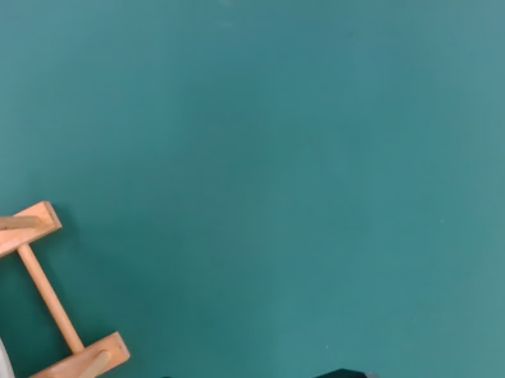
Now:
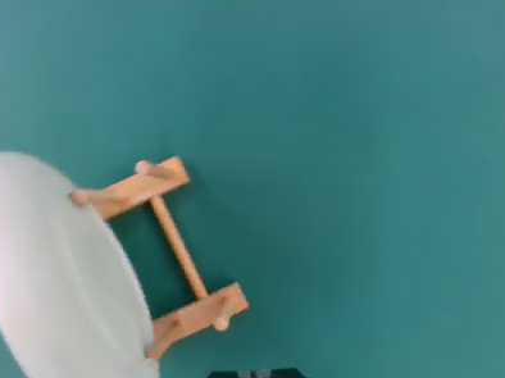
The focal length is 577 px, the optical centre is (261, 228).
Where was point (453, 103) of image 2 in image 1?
[335, 136]
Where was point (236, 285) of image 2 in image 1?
[116, 335]
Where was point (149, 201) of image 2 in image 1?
[16, 250]
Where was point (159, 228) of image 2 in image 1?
[29, 278]
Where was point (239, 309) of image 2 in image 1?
[117, 362]
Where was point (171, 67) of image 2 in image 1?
[34, 105]
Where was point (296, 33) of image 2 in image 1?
[168, 67]
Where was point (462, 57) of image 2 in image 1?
[342, 88]
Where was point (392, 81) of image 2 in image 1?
[272, 115]
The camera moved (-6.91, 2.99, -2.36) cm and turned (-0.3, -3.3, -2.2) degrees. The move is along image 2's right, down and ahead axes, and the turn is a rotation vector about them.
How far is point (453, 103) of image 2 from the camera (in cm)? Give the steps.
In image 1: (335, 136)
Lens distortion: small
Corrected for the turn = (335, 136) rotated by (0.3, 3.3, 2.2) degrees = (373, 136)
Shift in x = 373 - 453 = -80 px
Pixels from centre = 373 - 261 = 112 px
Depth = (focal length · move right - pixels from centre · move ahead) / shift = (577 · (-6.91) - 112 · (-2.36)) / (-80) = (-3987.07 - (-264.32)) / (-80) = -3722.75 / (-80) = 46.5 cm
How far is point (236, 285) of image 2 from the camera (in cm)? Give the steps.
In image 1: (116, 335)
Lens distortion: small
Corrected for the turn = (116, 335) rotated by (0.3, 3.3, 2.2) degrees = (147, 326)
Shift in x = 147 - 236 = -89 px
Pixels from centre = 147 - 261 = -114 px
Depth = (focal length · move right - pixels from centre · move ahead) / shift = (577 · (-6.91) - (-114) · (-2.36)) / (-89) = (-3987.07 - 269.04) / (-89) = -4256.11 / (-89) = 47.8 cm
